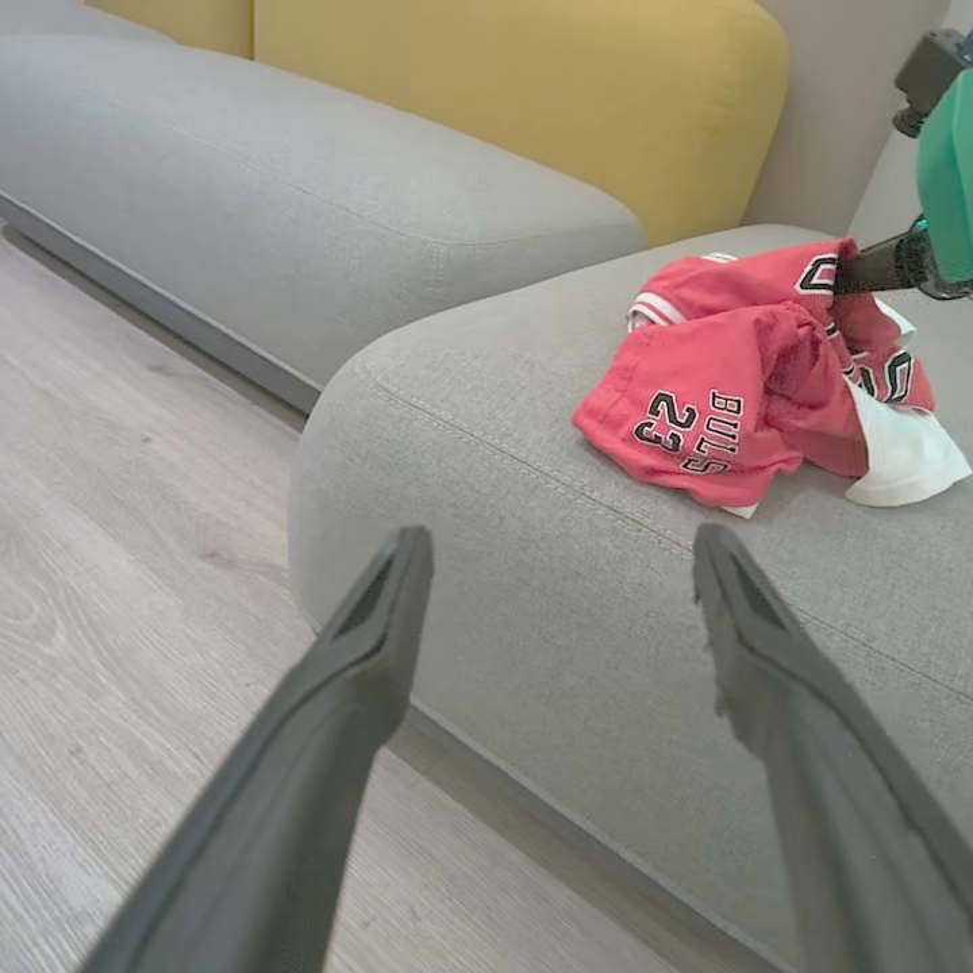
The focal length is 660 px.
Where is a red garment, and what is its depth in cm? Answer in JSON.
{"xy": [719, 403], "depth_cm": 36.0}
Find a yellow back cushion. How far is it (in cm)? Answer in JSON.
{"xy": [629, 89], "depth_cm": 108.5}
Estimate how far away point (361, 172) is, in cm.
79.1
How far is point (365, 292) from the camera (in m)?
0.734
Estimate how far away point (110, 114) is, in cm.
89.8
